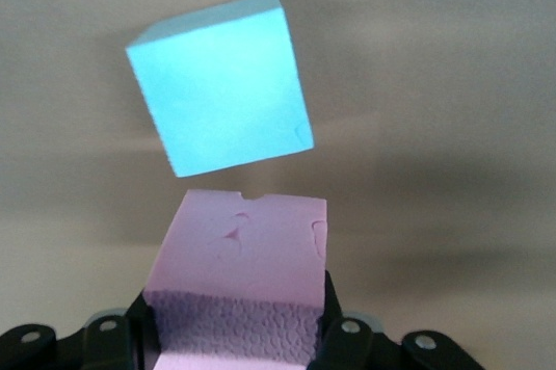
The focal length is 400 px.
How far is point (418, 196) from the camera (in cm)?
25.5
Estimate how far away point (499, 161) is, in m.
0.243
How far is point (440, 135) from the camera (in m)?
0.234
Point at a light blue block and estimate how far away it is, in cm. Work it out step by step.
Position in the image: (214, 68)
Edge pixels: (147, 106), (297, 68)
Apparent size = √((297 - 147)² + (106 - 68)²) = 155 px
True size ≈ 6.0 cm
Depth = focal length × true size / apparent size = 400 × 6.0 / 155 = 15.5 cm
